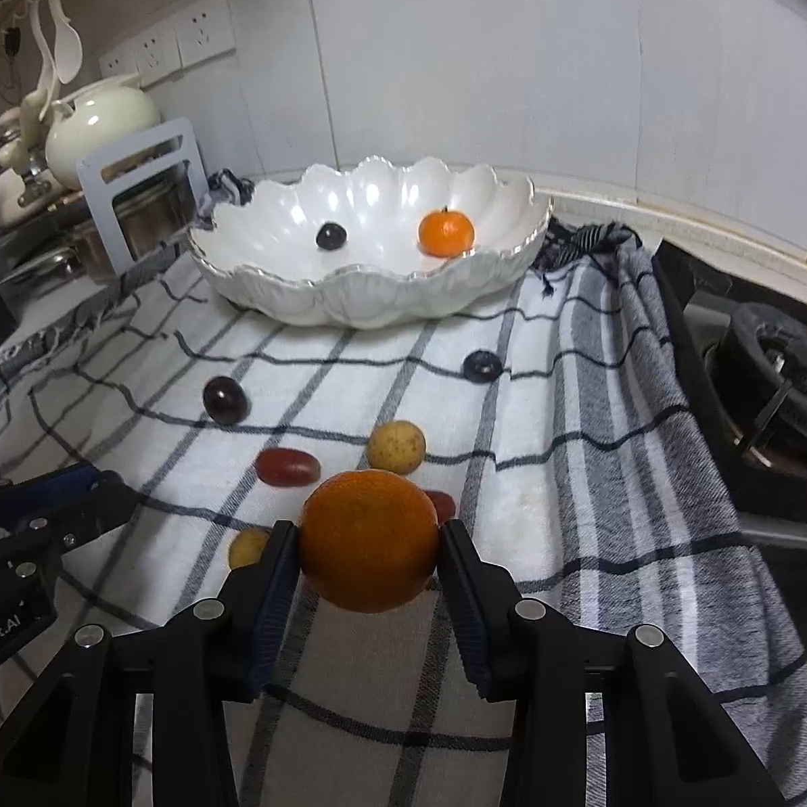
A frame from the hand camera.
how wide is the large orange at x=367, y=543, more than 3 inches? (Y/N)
N.
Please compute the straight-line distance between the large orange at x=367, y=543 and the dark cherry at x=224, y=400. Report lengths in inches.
Approximately 5.9 inches.
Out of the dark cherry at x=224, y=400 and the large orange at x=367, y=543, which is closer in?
The large orange.
